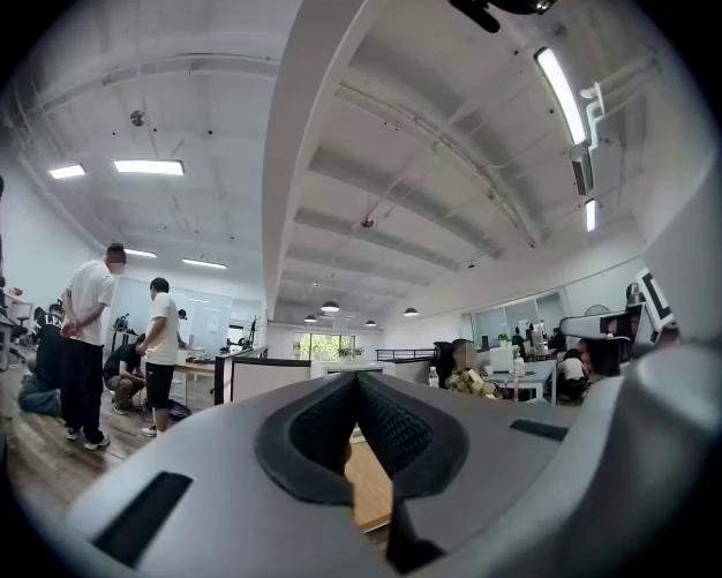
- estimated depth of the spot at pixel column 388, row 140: 1923mm
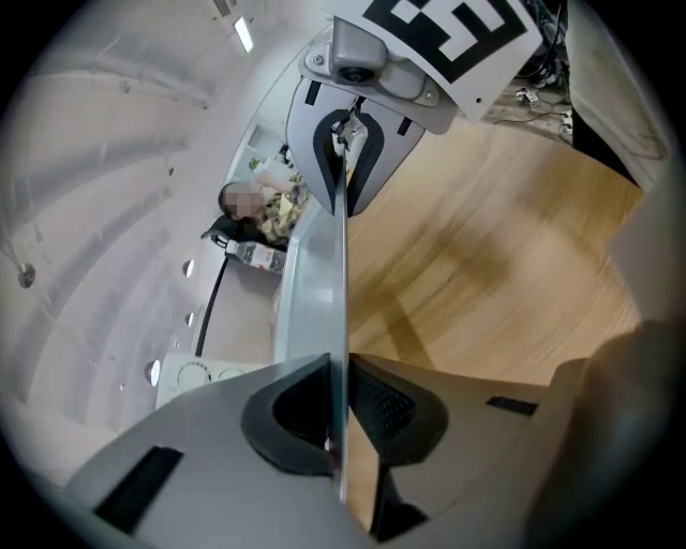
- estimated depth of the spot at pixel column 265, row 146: 3372mm
